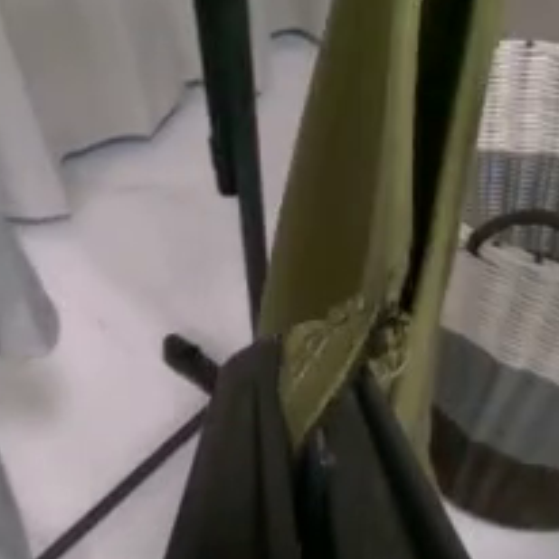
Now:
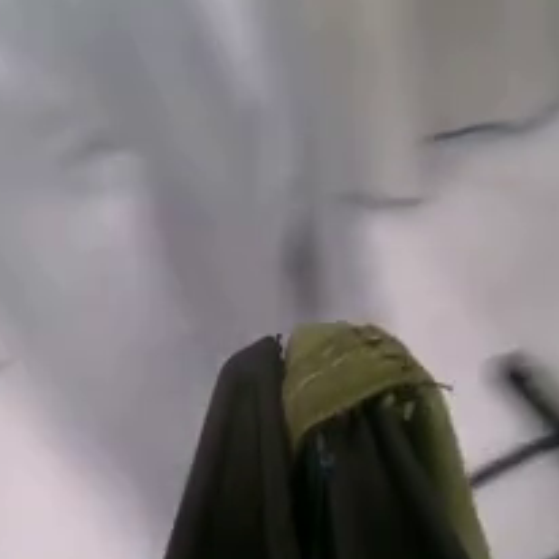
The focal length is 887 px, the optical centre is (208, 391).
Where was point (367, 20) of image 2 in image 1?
out of view
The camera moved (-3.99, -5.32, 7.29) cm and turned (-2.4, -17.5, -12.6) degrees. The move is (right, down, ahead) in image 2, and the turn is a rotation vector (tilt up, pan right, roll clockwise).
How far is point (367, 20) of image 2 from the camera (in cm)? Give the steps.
In image 1: out of view, so can't triangulate
Depth by eye: about 115.8 cm
